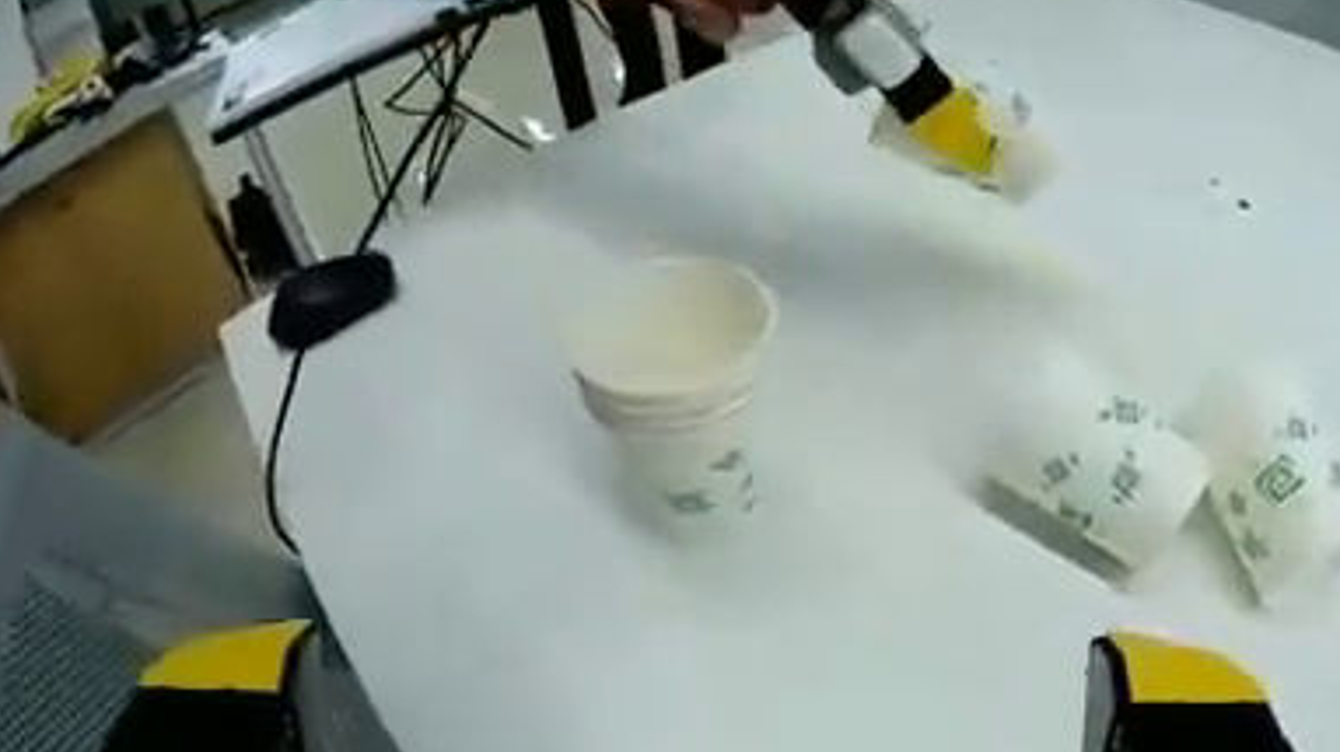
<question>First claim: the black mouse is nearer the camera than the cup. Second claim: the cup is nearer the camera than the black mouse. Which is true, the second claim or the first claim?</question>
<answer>The second claim</answer>
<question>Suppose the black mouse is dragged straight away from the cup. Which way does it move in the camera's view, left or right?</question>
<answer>Left</answer>
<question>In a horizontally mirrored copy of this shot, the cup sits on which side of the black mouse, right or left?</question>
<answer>Left</answer>
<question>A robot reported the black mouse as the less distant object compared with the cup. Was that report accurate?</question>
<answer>No</answer>
